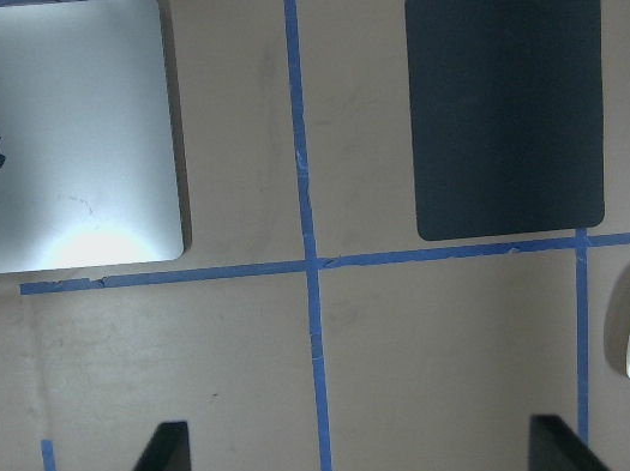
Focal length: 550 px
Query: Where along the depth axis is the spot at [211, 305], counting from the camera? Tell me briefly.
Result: Roughly 48.6 centimeters.
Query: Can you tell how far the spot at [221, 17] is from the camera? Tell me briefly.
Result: Approximately 45.3 centimeters.
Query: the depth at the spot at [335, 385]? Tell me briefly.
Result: Around 49.9 centimeters.
